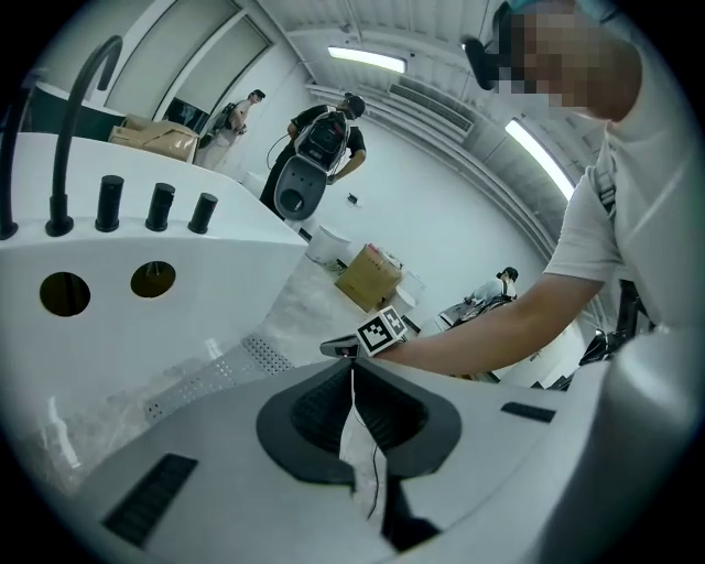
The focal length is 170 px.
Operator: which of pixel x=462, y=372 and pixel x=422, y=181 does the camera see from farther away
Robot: pixel x=422, y=181
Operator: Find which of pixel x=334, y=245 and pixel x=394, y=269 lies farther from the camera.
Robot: pixel x=334, y=245
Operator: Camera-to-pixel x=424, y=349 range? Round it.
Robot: ~1 ft
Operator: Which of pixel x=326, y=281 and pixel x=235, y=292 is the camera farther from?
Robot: pixel x=326, y=281
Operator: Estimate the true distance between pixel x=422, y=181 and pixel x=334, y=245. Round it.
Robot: ~6 ft
